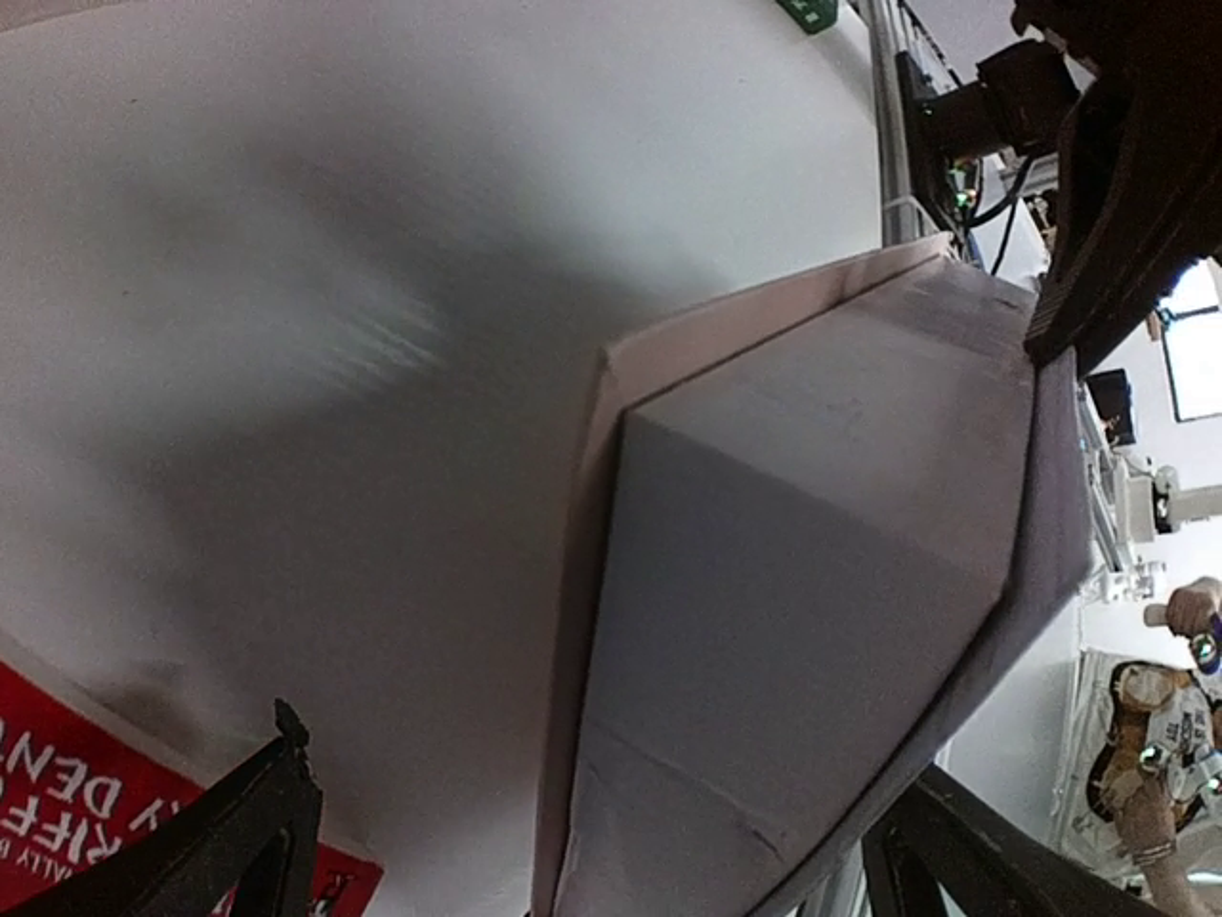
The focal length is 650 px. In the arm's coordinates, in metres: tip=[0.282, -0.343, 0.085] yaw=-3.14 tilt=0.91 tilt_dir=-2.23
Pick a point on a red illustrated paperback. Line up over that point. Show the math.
Red illustrated paperback: at (90, 784)
Spot straight below the gripper: (591, 783)
Error right in the image: about -0.078 m
Error up in the image: about -0.014 m
Image right, in the arm's axes = (cos(yaw), sin(yaw)) = (cos(-3.14), sin(-3.14)) = (-1.000, -0.002)
Image up, in the arm's axes = (-sin(yaw), cos(yaw)) = (0.002, -1.000)
Move = error right * image right + error up * image up = -0.078 * (-1.000, -0.002) + (-0.014) * (0.002, -1.000) = (0.078, 0.014) m
Goal = tip + move = (0.282, -0.343) + (0.078, 0.014) = (0.360, -0.329) m
Length of the move = sqrt(0.078^2 + 0.014^2) = 0.079 m
Lined up before moving (within 0.02 m)? 0.079 >= 0.02, so no
